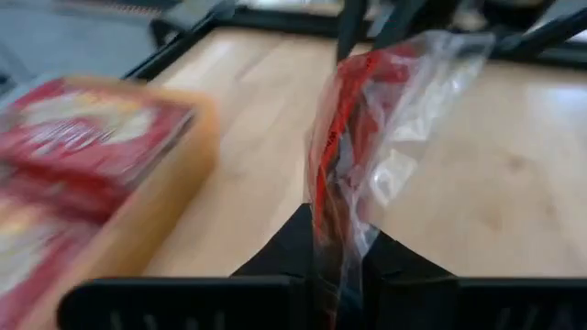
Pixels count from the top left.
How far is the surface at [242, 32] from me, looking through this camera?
It's roughly 20.4 in from the lens.
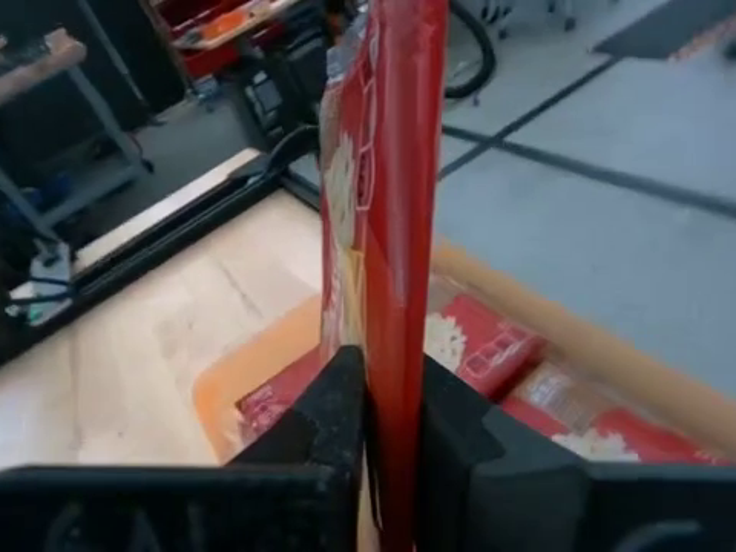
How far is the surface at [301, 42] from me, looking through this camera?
It's roughly 106.4 in from the lens.
